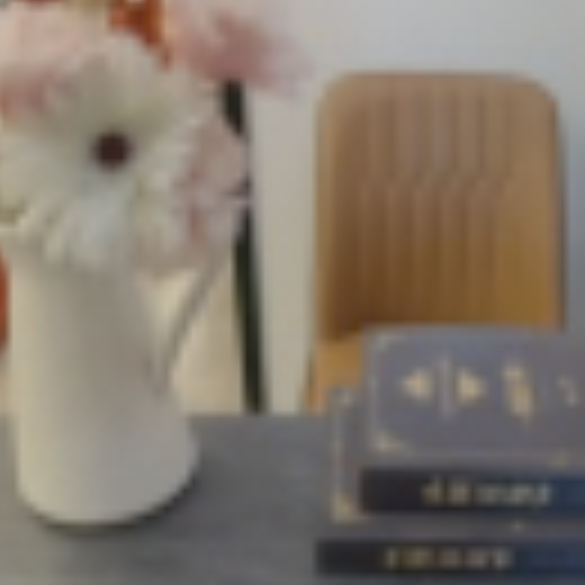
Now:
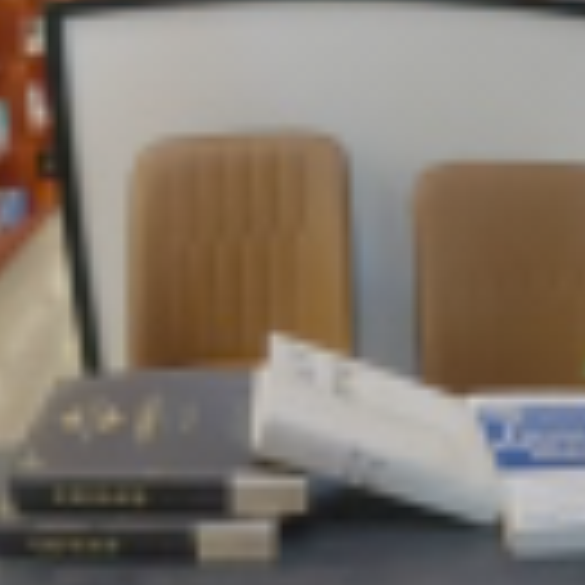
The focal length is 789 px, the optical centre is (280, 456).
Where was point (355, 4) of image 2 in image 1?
out of view
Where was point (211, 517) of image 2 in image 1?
out of view
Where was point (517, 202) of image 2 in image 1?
out of view
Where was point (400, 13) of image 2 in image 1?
out of view
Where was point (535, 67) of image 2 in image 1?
out of view
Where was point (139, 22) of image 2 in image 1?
out of view
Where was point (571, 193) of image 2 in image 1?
out of view
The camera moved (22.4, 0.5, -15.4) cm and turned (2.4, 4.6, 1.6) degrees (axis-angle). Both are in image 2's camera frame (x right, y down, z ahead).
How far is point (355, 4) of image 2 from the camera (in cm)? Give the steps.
Same point in image 1: out of view, so can't triangulate
Estimated depth: about 130.8 cm
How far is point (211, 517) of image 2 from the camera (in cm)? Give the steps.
Same point in image 1: out of view, so can't triangulate
Estimated depth: about 60.5 cm
